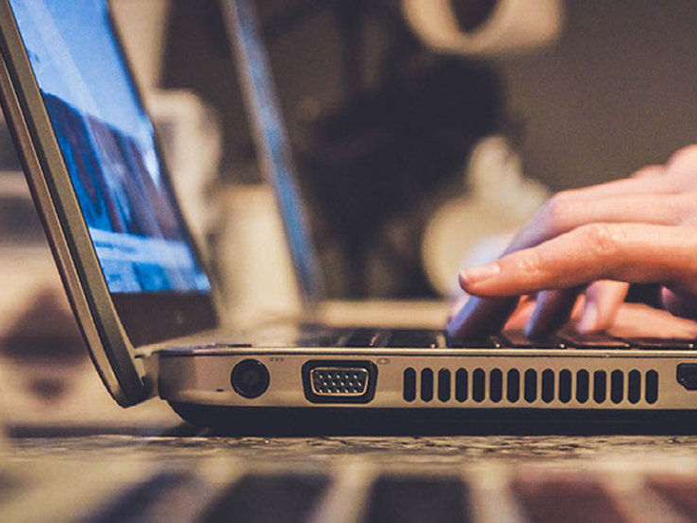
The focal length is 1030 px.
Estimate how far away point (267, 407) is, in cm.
23.3
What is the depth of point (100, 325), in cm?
23.4
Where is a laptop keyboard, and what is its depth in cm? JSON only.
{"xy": [561, 339], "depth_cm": 28.1}
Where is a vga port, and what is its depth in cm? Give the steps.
Position in the image: (339, 380)
Endpoints: (302, 380), (374, 380)
Span in pixels = 374 - 302 = 72 px
True span ≈ 1.6 cm
Distance from the camera = focal length × true span / span in pixels = 1030 × 1.6 / 72 = 22.9 cm
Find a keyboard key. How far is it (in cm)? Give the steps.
Position in the image: (593, 340)
Endpoints: (559, 336), (629, 343)
Span in pixels = √((629 - 559)² + (343 - 336)²) = 70 px
True span ≈ 1.8 cm
Distance from the camera = focal length × true span / span in pixels = 1030 × 1.8 / 70 = 26.5 cm
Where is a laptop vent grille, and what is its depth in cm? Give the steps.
Position in the image: (529, 385)
Endpoints: (401, 385), (657, 387)
Span in pixels = √((657 - 401)² + (387 - 385)²) = 256 px
True span ≈ 5.8 cm
Distance from the camera = focal length × true span / span in pixels = 1030 × 5.8 / 256 = 23.3 cm
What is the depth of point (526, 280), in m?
0.279
